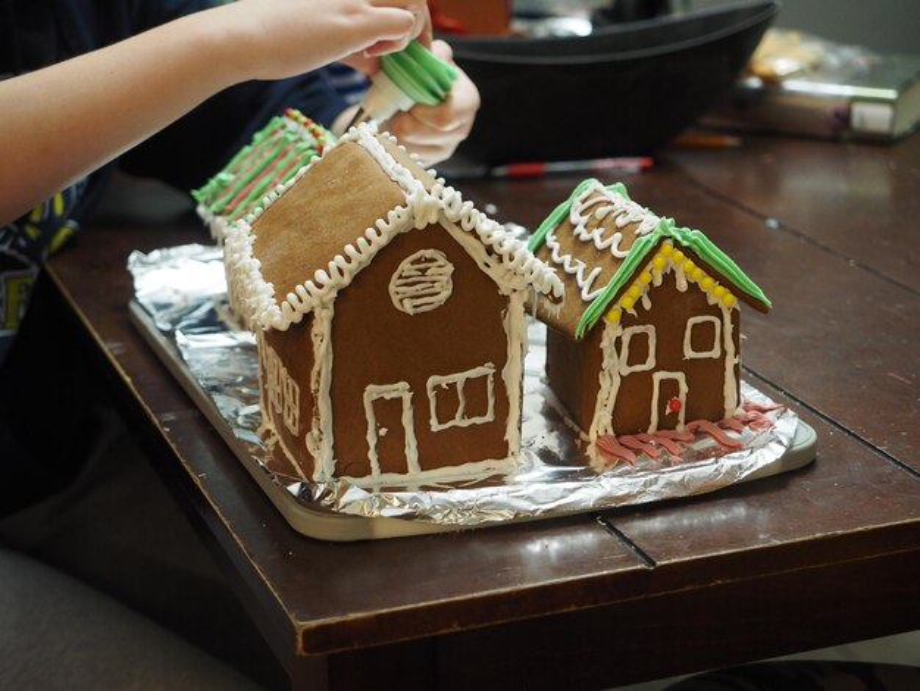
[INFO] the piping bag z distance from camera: 1.5 metres.
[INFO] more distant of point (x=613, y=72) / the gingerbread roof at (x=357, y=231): Point (x=613, y=72).
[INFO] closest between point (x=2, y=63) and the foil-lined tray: The foil-lined tray.
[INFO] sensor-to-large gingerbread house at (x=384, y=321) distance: 1.2 metres.
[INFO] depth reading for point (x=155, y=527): 1.7 metres.
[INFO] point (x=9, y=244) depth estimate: 1.6 metres.
